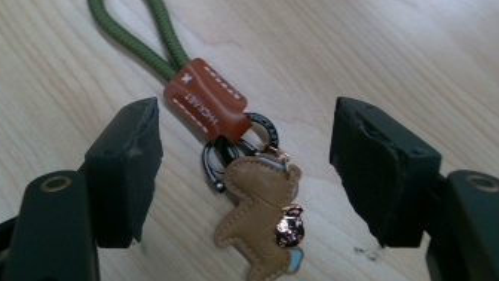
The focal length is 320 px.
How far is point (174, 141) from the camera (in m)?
0.149
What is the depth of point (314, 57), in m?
0.168
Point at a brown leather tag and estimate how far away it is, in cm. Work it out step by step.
Location: (207, 100)
Opposite edges: (177, 73), (242, 134)
Size in the image = sqrt((242 - 177)**2 + (134 - 73)**2) = 89 px
Physical size ~ 3.9 cm
Depth = focal length * physical size / size in the image = 320 * 3.9 / 89 = 14.0 cm
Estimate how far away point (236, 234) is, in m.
0.138
